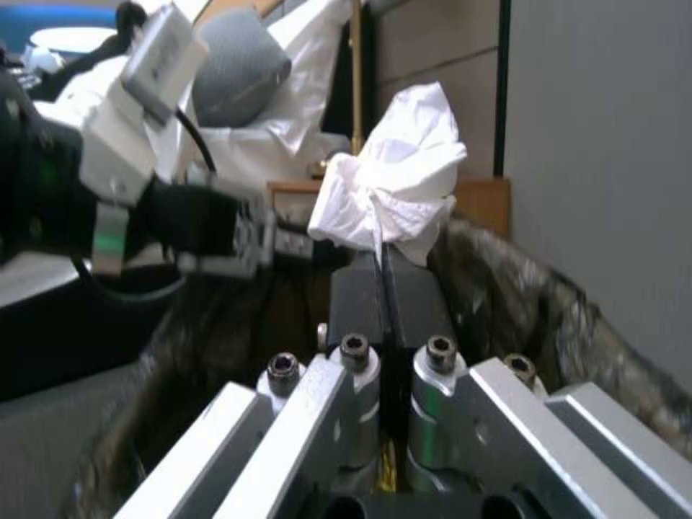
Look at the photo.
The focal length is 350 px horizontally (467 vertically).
The distance from the camera to the spot at (582, 104) is 54 centimetres.
The spot at (533, 48) and the spot at (468, 92) are 13 centimetres apart.
The distance from the spot at (594, 130) to the spot at (576, 48) is 10 centimetres.
From the spot at (503, 83) to the spot at (517, 21) it is 8 centimetres.
Looking through the camera, the spot at (503, 83) is about 64 centimetres away.
From the viewpoint of this photo, the spot at (517, 21) is 60 centimetres away.
The z-distance from the camera to the spot at (468, 92) is 69 centimetres.
The z-distance from the camera to the spot at (576, 48) is 54 centimetres.
